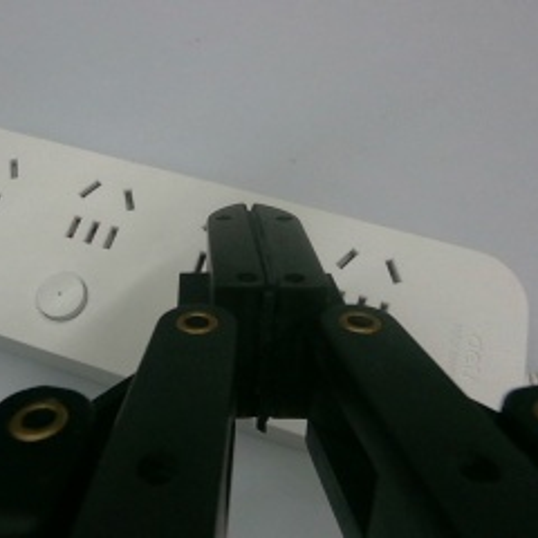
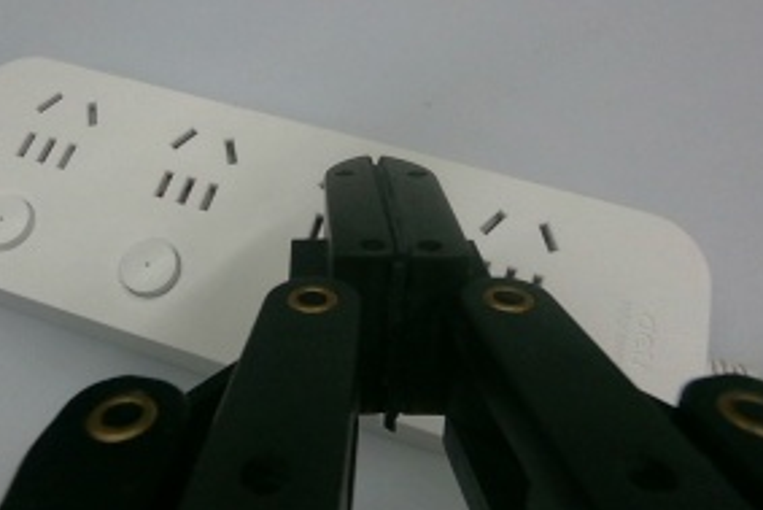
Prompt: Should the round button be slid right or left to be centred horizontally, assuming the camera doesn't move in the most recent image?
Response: right

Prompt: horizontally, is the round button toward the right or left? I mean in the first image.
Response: left

